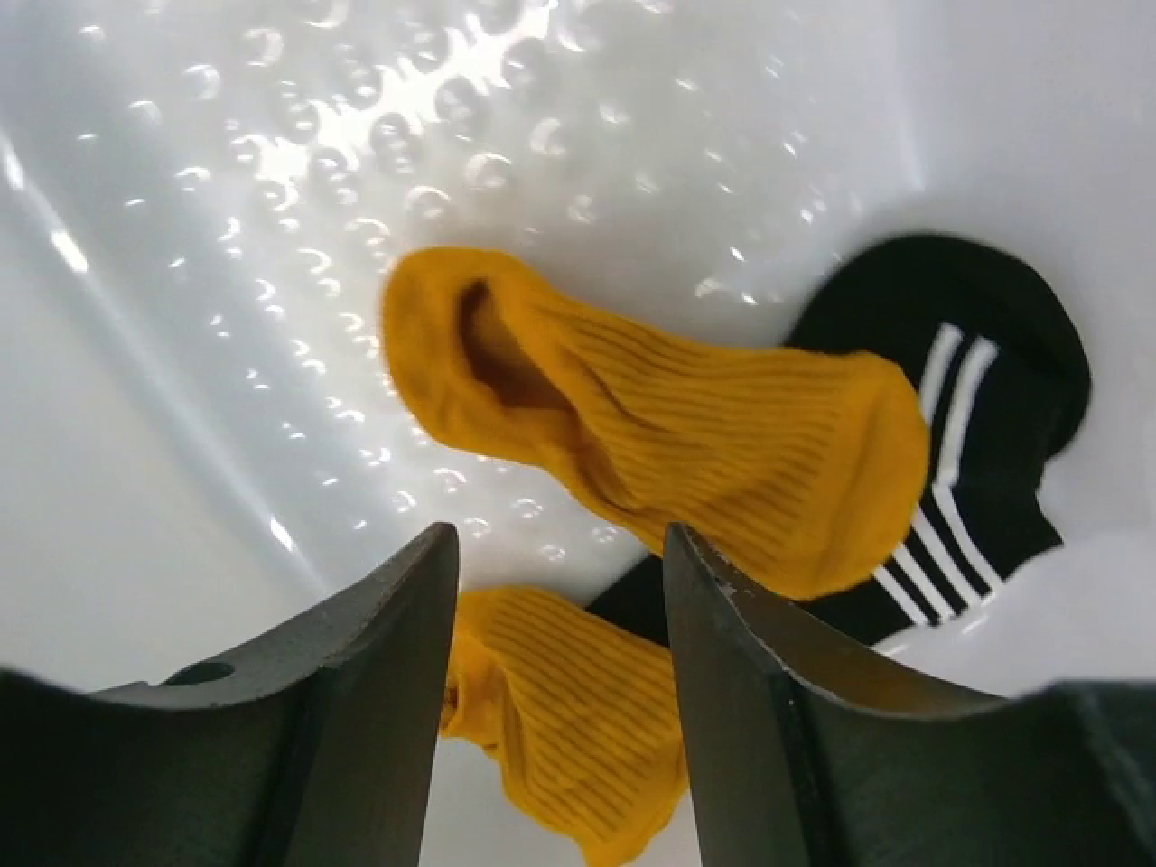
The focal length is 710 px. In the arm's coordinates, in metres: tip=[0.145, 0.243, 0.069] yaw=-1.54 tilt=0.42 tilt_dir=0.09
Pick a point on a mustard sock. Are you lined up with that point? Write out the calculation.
Mustard sock: at (788, 452)
Where the gripper would land: (565, 460)
Offset right in the image ≈ 0.055 m
Offset up in the image ≈ 0.003 m
Image right, in the arm's axes = (cos(yaw), sin(yaw)) = (cos(-1.54), sin(-1.54)) = (0.031, -1.000)
Image up, in the arm's axes = (-sin(yaw), cos(yaw)) = (1.000, 0.031)
Move = offset right × image right + offset up × image up = 0.055 × (0.031, -1.000) + 0.003 × (1.000, 0.031) = (0.005, -0.055) m
Goal = tip + move = (0.145, 0.243) + (0.005, -0.055) = (0.150, 0.188) m
Length of the move = √(0.005² + (-0.055)²) = 0.055 m
Lined up (within 0.02 m)? 0.055 ≥ 0.02, so no
